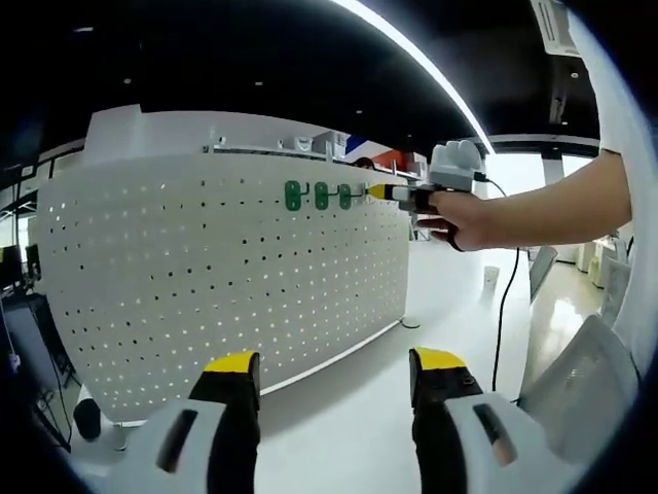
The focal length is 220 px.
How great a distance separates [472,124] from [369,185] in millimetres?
3758

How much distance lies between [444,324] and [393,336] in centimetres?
15.1

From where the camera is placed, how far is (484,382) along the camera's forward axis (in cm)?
26.6

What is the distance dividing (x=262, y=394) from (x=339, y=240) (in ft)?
0.989

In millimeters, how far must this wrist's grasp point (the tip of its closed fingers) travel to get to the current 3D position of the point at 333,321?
274

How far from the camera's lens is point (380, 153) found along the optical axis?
4.238 m

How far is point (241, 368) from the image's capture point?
8.3 cm

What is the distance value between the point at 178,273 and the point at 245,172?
0.153 metres

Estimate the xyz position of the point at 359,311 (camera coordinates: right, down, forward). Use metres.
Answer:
(0.055, 0.122, 0.431)

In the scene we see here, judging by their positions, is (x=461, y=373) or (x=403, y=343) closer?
(x=461, y=373)

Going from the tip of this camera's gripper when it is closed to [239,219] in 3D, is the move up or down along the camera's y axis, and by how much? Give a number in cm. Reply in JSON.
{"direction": "up", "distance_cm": 9.1}

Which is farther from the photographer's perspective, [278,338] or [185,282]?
[278,338]

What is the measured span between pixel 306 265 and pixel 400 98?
342.4cm

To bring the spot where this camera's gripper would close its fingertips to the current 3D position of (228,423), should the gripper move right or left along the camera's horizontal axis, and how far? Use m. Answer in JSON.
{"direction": "left", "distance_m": 0.032}

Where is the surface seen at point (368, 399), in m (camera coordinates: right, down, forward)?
(0.059, 0.239, 0.289)

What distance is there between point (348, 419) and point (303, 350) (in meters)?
0.143

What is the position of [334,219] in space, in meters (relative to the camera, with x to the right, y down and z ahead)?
(0.004, -0.053, 0.361)

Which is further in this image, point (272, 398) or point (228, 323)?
point (272, 398)

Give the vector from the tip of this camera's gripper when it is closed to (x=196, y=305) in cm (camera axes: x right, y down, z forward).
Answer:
(-16.8, 1.7, 10.7)

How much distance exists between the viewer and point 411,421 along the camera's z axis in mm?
230

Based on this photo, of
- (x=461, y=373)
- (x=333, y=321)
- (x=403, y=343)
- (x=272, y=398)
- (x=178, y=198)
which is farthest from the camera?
(x=403, y=343)

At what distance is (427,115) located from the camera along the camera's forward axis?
3.049m

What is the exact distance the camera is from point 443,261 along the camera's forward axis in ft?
3.815

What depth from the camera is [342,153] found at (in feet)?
9.640

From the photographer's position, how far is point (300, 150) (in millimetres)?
2579

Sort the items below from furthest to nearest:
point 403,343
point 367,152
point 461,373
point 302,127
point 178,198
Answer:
point 367,152 → point 302,127 → point 403,343 → point 178,198 → point 461,373

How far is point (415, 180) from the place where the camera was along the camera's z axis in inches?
166.80
